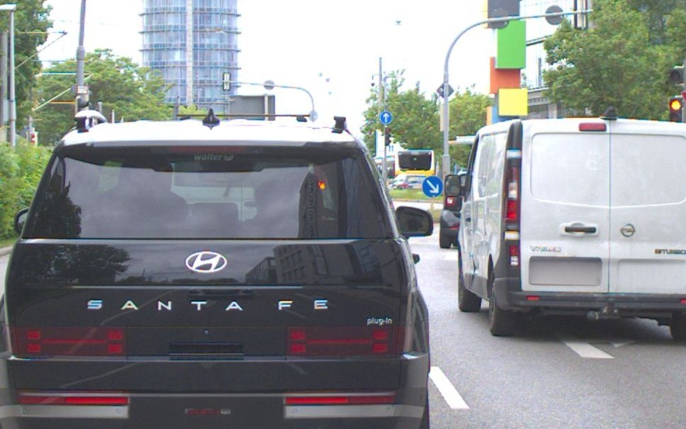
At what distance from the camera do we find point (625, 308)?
2064 centimetres

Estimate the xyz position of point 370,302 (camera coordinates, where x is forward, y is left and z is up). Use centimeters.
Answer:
(957, -11, -34)

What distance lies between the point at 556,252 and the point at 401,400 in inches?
446

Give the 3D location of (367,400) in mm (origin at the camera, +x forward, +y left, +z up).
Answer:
(9555, -95, -719)

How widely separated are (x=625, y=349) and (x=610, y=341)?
0.81 m

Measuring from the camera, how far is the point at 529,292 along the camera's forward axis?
68.0ft

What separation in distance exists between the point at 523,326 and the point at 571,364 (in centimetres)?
219

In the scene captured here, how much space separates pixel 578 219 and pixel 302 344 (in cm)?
1138

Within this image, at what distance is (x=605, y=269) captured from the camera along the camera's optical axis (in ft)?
67.8

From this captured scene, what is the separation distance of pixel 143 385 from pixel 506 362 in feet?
32.8

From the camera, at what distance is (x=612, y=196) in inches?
817

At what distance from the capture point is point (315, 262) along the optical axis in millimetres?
9553

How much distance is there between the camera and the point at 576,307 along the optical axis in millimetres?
20676

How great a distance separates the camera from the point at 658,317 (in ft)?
67.8

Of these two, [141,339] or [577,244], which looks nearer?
[141,339]

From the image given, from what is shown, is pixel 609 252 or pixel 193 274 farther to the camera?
pixel 609 252

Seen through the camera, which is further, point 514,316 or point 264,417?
point 514,316

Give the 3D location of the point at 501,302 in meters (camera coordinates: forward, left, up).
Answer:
(24.89, -1.62, -0.89)

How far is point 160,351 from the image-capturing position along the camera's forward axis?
31.3 ft

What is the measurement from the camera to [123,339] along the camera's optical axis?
9.51 metres

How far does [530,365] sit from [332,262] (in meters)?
9.52
